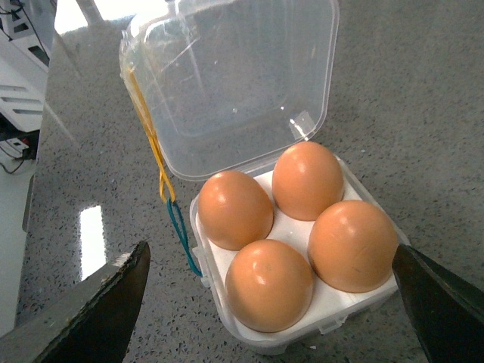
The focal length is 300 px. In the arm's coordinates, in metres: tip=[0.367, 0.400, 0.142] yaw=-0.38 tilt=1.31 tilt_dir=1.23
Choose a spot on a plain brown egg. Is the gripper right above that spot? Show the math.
Plain brown egg: at (268, 283)
Where the gripper would land: (273, 303)
Offset right in the picture ≈ -0.002 m
Offset up in the picture ≈ 0.007 m
Picture right, in the arm's axes = (cos(yaw), sin(yaw)) = (cos(-0.38), sin(-0.38)) = (0.929, -0.371)
Picture up, in the arm's axes = (-sin(yaw), cos(yaw)) = (0.371, 0.929)
Move = offset right × picture right + offset up × picture up = -0.002 × (0.929, -0.371) + 0.007 × (0.371, 0.929) = (0.001, 0.007) m
New position = tip + move = (0.367, 0.400) + (0.001, 0.007) = (0.368, 0.407) m
Distance to move = √(0.001² + 0.007²) = 0.007 m
Lined up (within 0.02 m)? 0.007 < 0.02, so yes
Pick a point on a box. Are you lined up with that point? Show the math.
Box: at (355, 306)
Where the gripper would land: (273, 303)
Offset right in the picture ≈ 0.038 m
Offset up in the picture ≈ 0.004 m
Picture right, in the arm's axes = (cos(yaw), sin(yaw)) = (cos(-0.38), sin(-0.38)) = (0.929, -0.371)
Picture up, in the arm's axes = (-sin(yaw), cos(yaw)) = (0.371, 0.929)
Move = offset right × picture right + offset up × picture up = 0.038 × (0.929, -0.371) + 0.004 × (0.371, 0.929) = (0.037, -0.010) m
New position = tip + move = (0.367, 0.400) + (0.037, -0.010) = (0.404, 0.390) m
Distance to move = √(0.037² + (-0.010)²) = 0.038 m
Lined up (within 0.02 m)? 0.038 ≥ 0.02, so no
